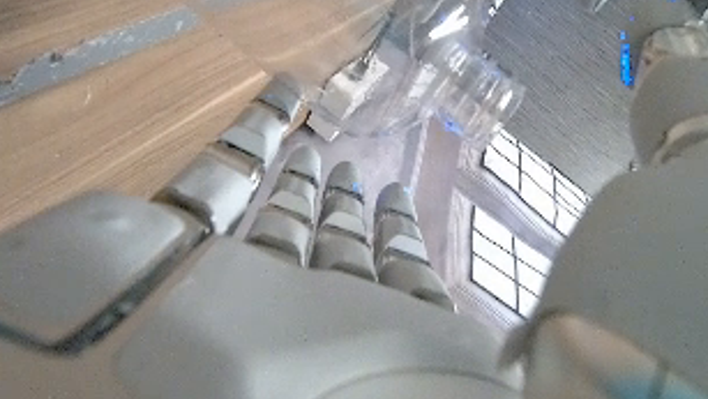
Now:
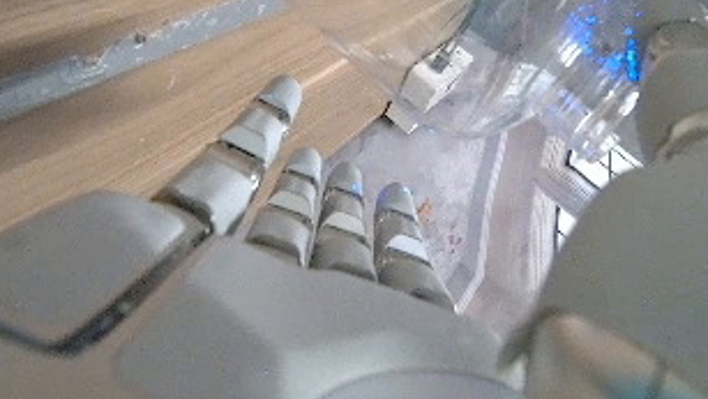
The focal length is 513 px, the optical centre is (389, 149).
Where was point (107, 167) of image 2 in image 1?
[22, 183]
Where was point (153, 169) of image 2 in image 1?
[70, 184]
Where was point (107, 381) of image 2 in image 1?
on the gripper
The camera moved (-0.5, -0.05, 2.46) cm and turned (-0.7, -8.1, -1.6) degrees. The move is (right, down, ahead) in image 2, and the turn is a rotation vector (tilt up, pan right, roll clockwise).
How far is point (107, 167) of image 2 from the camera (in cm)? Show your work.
In image 1: (22, 183)
Lens distortion: small
Without the rotation = (22, 183) rotated by (0.7, 8.1, 1.6) degrees = (122, 166)
Parallax in x = 122 - 107 = 15 px
Pixels from centre = 122 - 389 = -267 px
Depth = (focal length × move right - pixels from centre × move ahead) / parallax = (513 × (-0.5) - (-267) × 2.46) / 15 = (-256.5 - (-656.82)) / 15 = 400.32 / 15 = 26.7 cm
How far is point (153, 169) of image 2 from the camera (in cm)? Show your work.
In image 1: (70, 184)
Lens distortion: small
Without the rotation = (70, 184) rotated by (0.7, 8.1, 1.6) degrees = (162, 168)
Parallax in x = 162 - 153 = 9 px, too small to triangulate
Depth ≈ 30.1 cm
